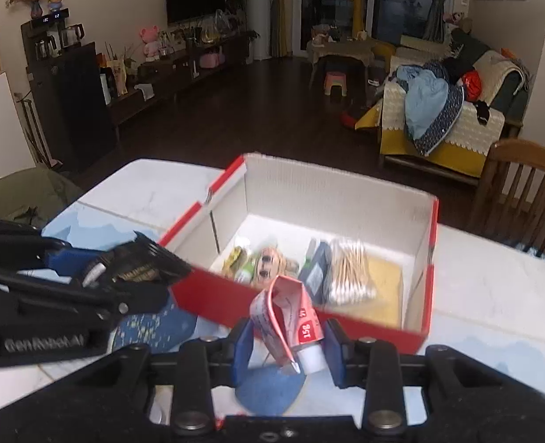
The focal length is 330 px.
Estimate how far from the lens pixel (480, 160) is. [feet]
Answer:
5.2 feet
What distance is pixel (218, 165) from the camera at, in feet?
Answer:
6.9 feet
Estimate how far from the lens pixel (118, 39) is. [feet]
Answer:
8.0 feet
